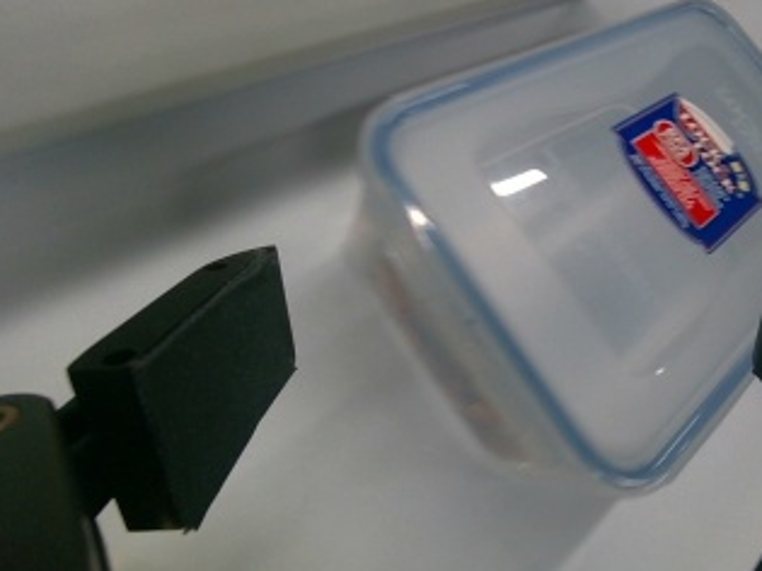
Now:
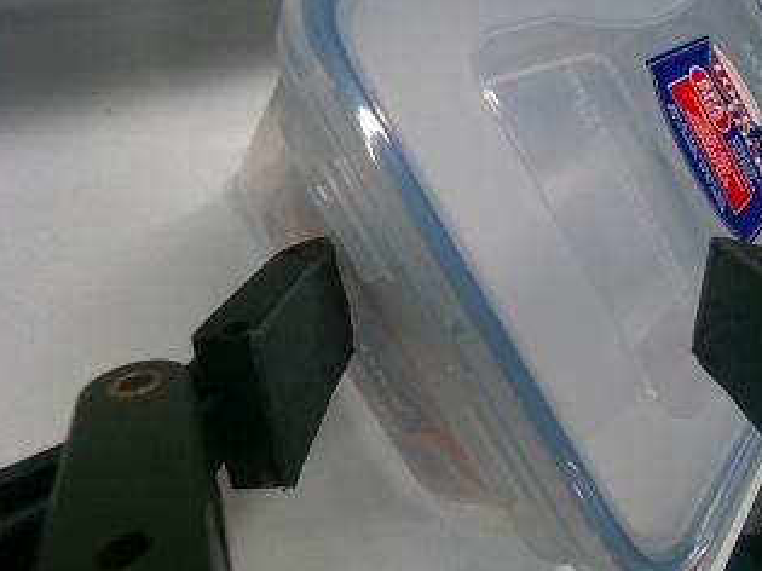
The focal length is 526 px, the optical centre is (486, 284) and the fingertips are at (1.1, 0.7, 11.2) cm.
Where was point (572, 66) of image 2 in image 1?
[547, 144]
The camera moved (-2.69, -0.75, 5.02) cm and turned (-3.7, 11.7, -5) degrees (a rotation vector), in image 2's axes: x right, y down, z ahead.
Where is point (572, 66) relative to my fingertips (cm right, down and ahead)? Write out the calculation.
Same point in image 1: (547, 144)
Lens distortion: small
Without the rotation = (547, 144) rotated by (3.7, -11.7, 5) degrees = (453, 109)
Shift in x = 453 − 572 = -119 px
Pixels from centre = 453 − 486 = -33 px
Depth = (focal length × move right − pixels from centre × move ahead) ÷ shift = (526 × (-2.69) − (-33) × 5.02) ÷ (-119) = (-1414.94 − (-165.66)) ÷ (-119) = -1249.28 ÷ (-119) = 10.5 cm
Right of the camera = (x − centre x) × depth ÷ focal length = (572 − 486) × 10.5 ÷ 526 = 1.7 cm
Down from the camera = (y − centre y) × depth ÷ focal length = (66 − 284) × 10.5 ÷ 526 = -4.4 cm
Offset = (right, down, depth) − fingertips = (1.7, -4.4, 10.5) − (1.1, 0.7, 11.2) = (0.6, -5.1, -0.7) cm
Between the fingers? no
